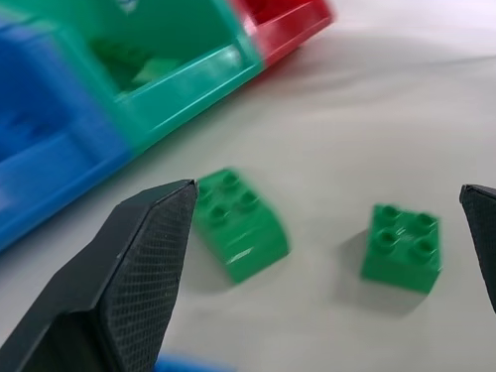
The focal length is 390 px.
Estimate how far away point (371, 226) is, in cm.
17.4
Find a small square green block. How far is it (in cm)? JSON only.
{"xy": [403, 258], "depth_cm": 16.1}
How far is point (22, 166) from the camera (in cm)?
15.7
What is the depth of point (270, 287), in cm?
16.4
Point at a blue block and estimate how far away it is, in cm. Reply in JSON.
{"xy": [55, 145], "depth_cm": 16.7}
